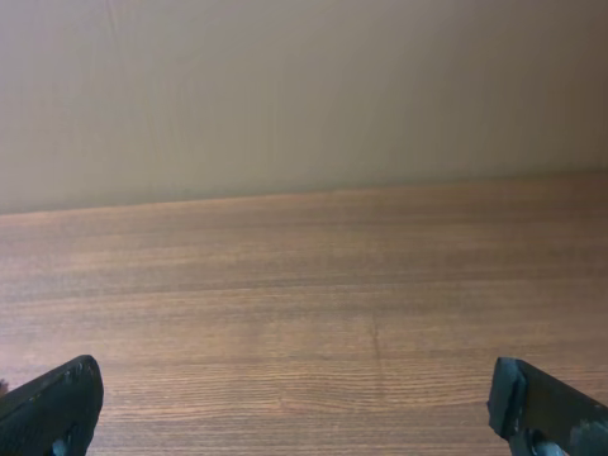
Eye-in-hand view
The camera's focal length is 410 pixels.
Input: How far does the camera sit from point (67, 424)?
Output: 8.1 centimeters
Input: Judging from the image, how far is point (207, 298) from point (77, 193)?
Output: 35.9 centimeters
Input: Point (222, 384) is how far from the camera?
Output: 31.4 centimeters
Input: Compute the depth of point (388, 96) in camera coordinates.
Output: 57.2 centimeters
Input: I'm trying to figure out if point (77, 193) or point (449, 262) is closer to the camera. Which?
Output: Point (449, 262)
Input: point (207, 298) further from lens than point (490, 180)
Reply YES or NO.
Output: NO
Input: how far point (67, 424) from point (449, 262)
Output: 40.7 centimeters
